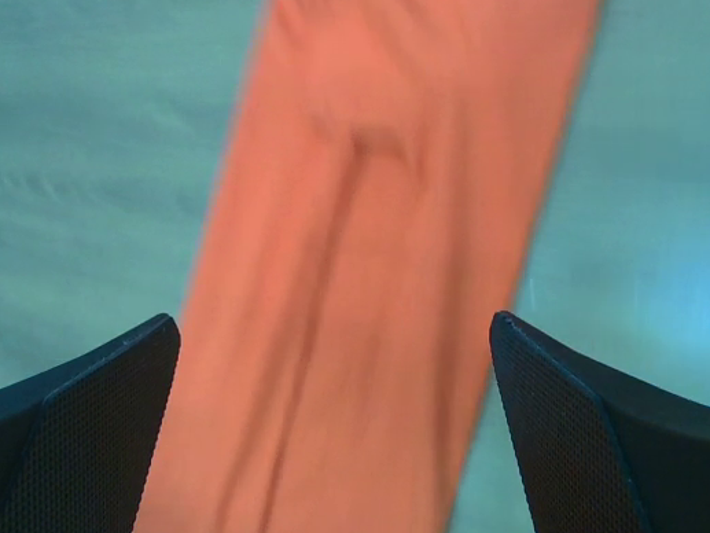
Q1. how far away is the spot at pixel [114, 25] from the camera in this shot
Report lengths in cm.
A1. about 44.7 cm

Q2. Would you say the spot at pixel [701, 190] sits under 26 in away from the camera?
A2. yep

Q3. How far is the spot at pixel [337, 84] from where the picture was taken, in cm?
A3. about 35.2 cm

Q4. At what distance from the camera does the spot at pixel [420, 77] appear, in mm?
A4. about 327 mm

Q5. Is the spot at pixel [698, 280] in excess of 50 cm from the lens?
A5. nope

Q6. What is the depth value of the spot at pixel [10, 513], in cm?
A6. about 7.8 cm

